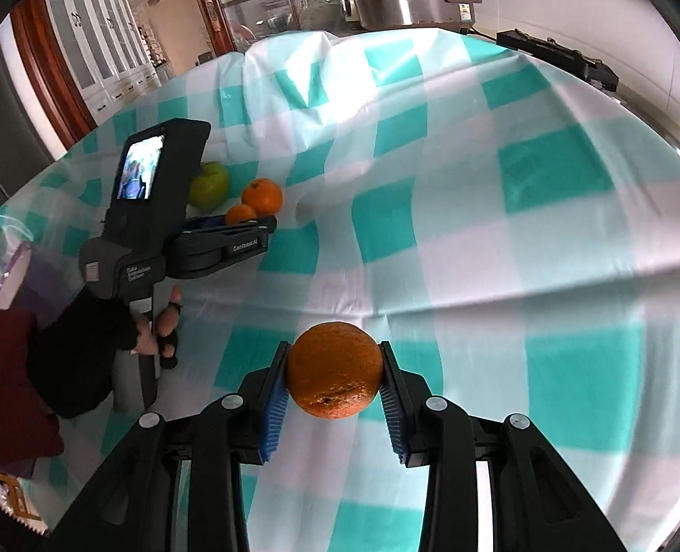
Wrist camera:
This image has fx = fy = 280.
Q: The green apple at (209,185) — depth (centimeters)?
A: 29.6
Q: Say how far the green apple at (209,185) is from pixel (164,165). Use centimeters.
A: 17.8
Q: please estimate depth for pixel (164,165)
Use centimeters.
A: 13.2
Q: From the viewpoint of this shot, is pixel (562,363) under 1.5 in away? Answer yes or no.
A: no
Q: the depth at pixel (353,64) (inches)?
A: 9.7
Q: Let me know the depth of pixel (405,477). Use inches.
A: 5.4
